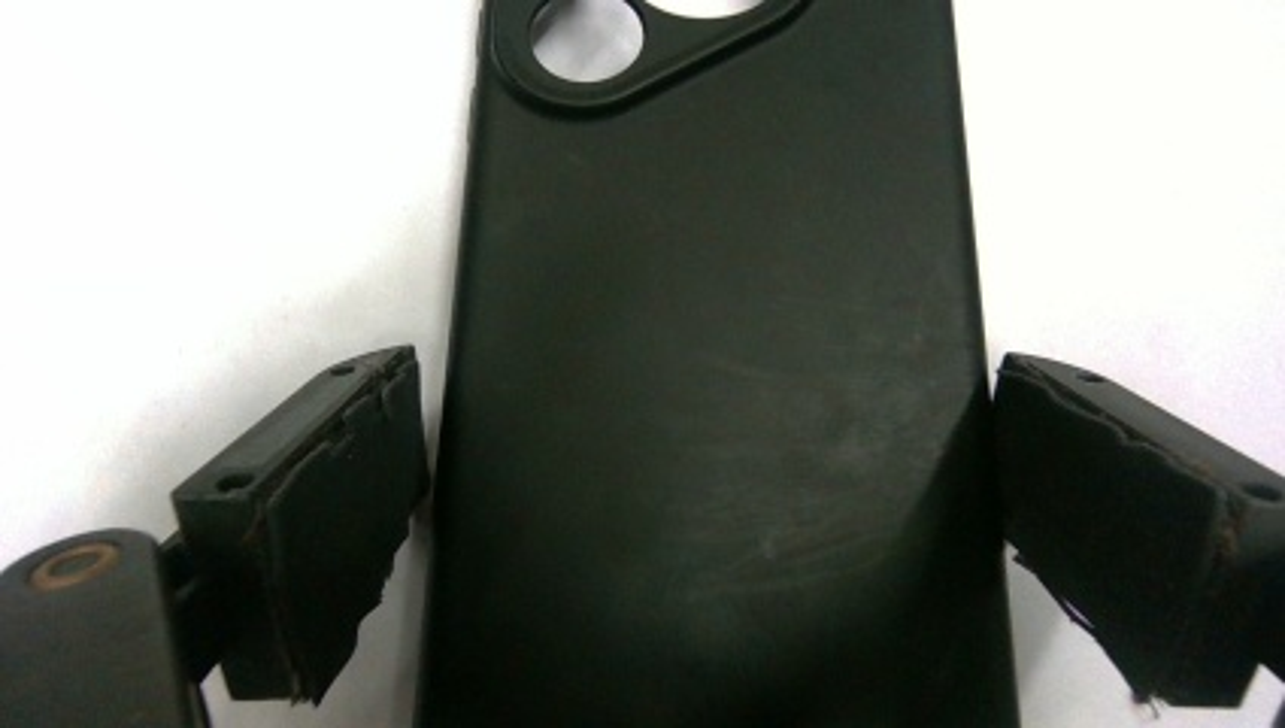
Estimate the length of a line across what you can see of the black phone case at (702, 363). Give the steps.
True size ≈ 7.4 cm
Endpoints: (453, 363), (983, 363)
Size in the image = 983 - 453 = 530 px
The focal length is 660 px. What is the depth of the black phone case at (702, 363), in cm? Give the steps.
Distance from the camera = focal length · true size / size in the image = 660 · 7.4 / 530 = 9.2 cm
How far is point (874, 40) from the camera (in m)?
0.10
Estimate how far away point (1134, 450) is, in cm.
6.8
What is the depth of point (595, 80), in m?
0.10
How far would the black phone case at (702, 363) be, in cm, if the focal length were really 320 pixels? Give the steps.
Distance from the camera = focal length · true size / size in the image = 320 · 7.4 / 530 = 4.5 cm
